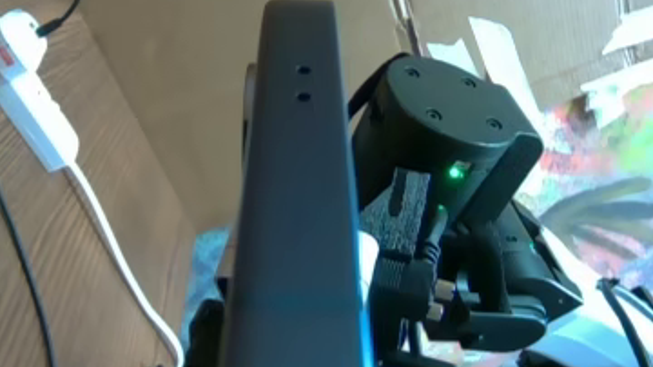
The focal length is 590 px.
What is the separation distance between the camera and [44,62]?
2.140 ft

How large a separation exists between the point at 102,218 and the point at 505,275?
466 mm

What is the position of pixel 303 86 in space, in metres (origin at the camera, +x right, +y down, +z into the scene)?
(-0.004, -0.017, 0.103)

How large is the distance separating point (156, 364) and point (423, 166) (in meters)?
0.519

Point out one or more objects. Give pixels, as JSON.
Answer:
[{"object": "phone", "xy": [298, 231]}]

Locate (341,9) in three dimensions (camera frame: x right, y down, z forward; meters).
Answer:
(0.019, -0.252, 0.881)

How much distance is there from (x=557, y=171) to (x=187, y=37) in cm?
64.7

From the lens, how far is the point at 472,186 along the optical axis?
0.770 feet

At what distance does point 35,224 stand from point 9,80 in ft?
0.430

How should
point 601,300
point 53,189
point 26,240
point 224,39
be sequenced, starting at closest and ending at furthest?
point 601,300 < point 26,240 < point 53,189 < point 224,39

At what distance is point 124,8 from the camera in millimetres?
844

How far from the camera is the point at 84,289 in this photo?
55.0 centimetres

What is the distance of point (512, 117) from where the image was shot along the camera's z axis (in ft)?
0.818

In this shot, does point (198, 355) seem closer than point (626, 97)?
Yes

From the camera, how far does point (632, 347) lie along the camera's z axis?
396 mm

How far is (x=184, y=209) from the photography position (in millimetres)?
981

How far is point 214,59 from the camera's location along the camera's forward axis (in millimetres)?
890

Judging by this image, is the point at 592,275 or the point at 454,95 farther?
the point at 592,275
